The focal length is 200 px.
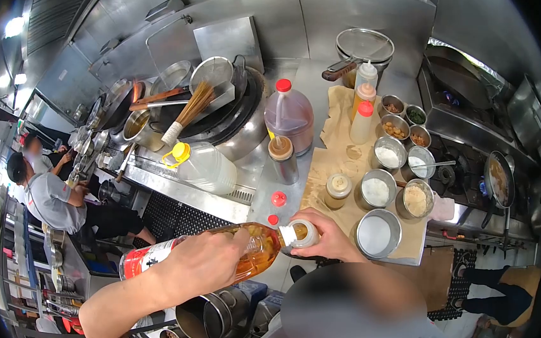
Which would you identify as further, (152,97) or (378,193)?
(152,97)

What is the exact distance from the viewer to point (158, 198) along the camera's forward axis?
1810 millimetres

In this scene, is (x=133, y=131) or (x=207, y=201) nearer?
(x=207, y=201)

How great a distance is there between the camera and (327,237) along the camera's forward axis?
347 mm

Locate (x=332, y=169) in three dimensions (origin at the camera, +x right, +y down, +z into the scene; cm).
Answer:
(21.8, 0.1, 66.3)

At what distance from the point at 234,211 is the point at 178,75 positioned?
1017 mm

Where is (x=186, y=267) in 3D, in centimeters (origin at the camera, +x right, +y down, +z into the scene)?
(-8.8, 10.3, 17.3)

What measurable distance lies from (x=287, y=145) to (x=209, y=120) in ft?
1.437

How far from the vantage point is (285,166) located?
0.573 m

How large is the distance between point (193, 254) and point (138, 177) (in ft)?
3.185

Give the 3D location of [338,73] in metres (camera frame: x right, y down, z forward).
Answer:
(0.162, -0.228, 0.408)

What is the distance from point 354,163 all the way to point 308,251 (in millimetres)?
428

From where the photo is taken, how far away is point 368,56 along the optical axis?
580 millimetres

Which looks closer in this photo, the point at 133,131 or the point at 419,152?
the point at 419,152

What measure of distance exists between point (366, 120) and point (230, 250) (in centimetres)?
60.3

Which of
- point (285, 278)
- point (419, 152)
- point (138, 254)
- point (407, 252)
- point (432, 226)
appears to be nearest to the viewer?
point (138, 254)

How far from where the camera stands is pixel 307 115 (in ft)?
1.791

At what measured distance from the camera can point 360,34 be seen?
0.640 metres

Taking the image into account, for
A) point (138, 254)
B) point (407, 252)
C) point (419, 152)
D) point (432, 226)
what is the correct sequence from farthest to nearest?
point (432, 226) → point (419, 152) → point (407, 252) → point (138, 254)

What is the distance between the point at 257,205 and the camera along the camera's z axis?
672mm

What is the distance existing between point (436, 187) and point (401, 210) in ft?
0.771

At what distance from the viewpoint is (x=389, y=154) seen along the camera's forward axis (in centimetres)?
61.3

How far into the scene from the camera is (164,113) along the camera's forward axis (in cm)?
78.9
